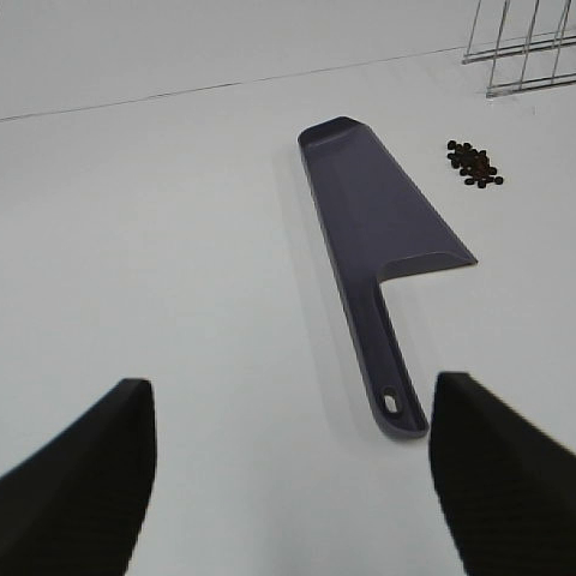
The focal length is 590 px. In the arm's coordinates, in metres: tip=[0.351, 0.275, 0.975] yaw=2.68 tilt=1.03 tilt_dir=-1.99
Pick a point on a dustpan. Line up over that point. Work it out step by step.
Dustpan: pixel (382, 229)
Going straight down, the gripper lands: below the image
Gap right in the image ≈ 0.069 m
Gap up in the image ≈ 0.279 m
Image right, in the arm's axes = (cos(yaw), sin(yaw)) = (cos(2.68), sin(2.68)) = (-0.895, 0.445)
Image up, in the arm's axes = (-sin(yaw), cos(yaw)) = (-0.445, -0.895)
Move = gap right × image right + gap up × image up = 0.069 × (-0.895, 0.445) + 0.279 × (-0.445, -0.895) = (-0.186, -0.219) m
Target = tip + move = (0.351, 0.275) + (-0.186, -0.219) = (0.165, 0.056) m
Distance to move = √((-0.186)² + (-0.219)²) = 0.287 m
Lined up to begin with (within 0.02 m)? 0.287 ≥ 0.02, so no
